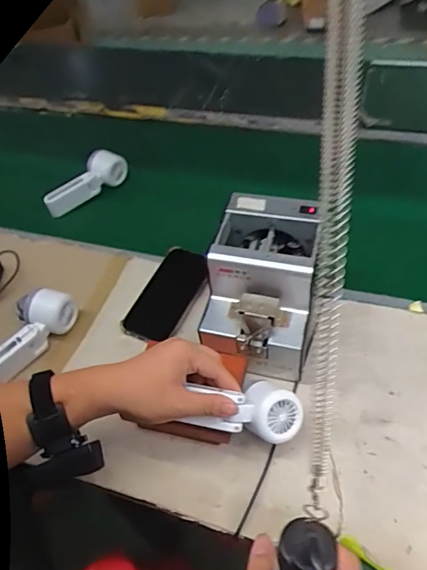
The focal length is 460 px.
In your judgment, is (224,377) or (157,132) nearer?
(224,377)

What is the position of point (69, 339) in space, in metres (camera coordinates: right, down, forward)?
(-0.214, 0.081, 0.679)

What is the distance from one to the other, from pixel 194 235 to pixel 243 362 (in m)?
0.478

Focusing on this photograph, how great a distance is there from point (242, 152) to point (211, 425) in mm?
844

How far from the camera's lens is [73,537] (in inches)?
46.38

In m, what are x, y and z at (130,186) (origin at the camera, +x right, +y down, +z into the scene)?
(-0.175, -0.208, 0.965)

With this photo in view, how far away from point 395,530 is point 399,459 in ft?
0.243

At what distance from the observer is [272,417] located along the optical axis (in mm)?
485

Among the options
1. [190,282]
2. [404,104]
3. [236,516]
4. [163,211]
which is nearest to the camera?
[236,516]

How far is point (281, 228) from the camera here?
57.9 cm

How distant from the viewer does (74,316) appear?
2.235 ft

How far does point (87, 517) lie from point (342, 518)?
3.124 feet

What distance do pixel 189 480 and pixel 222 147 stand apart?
2.855 ft

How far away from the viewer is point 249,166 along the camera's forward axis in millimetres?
1199

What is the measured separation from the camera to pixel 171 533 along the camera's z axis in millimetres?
1159

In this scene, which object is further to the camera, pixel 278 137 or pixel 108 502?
pixel 108 502

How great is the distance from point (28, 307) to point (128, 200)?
0.371 meters

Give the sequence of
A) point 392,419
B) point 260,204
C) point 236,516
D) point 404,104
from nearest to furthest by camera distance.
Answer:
1. point 236,516
2. point 392,419
3. point 260,204
4. point 404,104

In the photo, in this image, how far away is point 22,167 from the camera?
1.045 metres

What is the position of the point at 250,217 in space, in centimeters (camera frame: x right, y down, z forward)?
(4.7, -8.6, 58.2)

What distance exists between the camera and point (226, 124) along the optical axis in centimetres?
110.5

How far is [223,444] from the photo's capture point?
0.535 metres
